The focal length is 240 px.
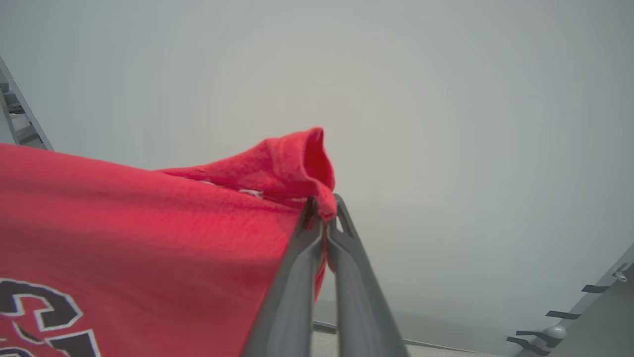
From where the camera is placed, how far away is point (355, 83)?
0.343 meters

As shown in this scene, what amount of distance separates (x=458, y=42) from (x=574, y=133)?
20.7 cm

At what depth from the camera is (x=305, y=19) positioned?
31.8 centimetres

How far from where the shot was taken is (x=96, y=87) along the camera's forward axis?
0.406 meters

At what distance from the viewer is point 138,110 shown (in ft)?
1.349

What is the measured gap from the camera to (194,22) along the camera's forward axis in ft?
1.116

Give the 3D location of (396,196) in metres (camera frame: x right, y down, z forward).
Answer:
(0.135, 0.033, 0.408)

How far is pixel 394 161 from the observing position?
0.385 meters

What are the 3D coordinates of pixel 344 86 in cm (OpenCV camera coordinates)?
(4.1, -12.9, 34.7)

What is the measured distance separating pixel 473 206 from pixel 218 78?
0.449 m

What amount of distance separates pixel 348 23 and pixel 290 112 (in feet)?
0.472

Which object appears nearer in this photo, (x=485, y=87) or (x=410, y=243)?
(x=485, y=87)

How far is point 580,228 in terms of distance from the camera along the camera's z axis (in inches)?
14.89

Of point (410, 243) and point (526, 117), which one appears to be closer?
point (526, 117)

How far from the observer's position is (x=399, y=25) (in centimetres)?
30.4

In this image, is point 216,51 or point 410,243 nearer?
point 216,51

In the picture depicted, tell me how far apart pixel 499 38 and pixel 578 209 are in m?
0.300
